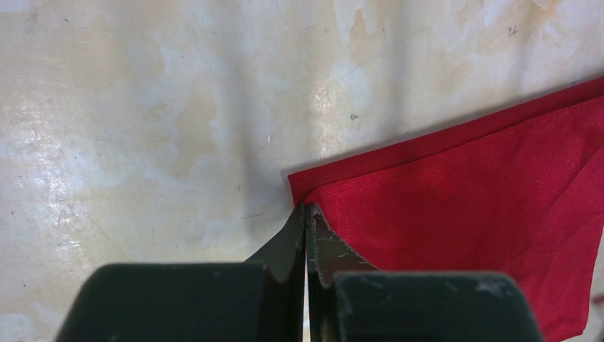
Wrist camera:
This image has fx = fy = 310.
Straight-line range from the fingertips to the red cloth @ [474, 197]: 10.8 cm.
